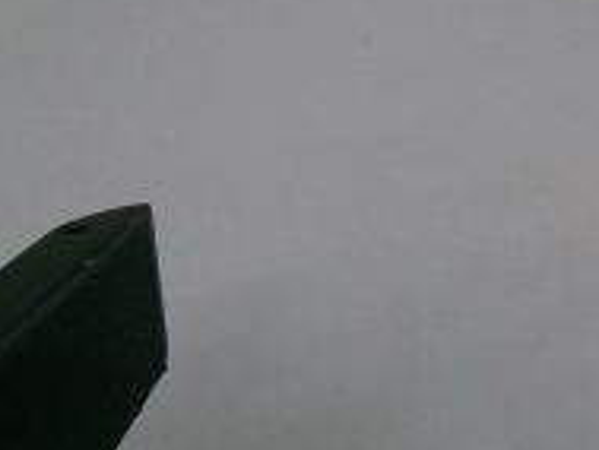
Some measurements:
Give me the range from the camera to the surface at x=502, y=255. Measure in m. roughly 0.189 m
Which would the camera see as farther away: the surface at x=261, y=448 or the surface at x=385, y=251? the surface at x=385, y=251
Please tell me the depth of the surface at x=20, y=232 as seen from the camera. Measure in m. roughly 0.182 m
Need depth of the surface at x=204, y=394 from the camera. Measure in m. roughly 0.161 m
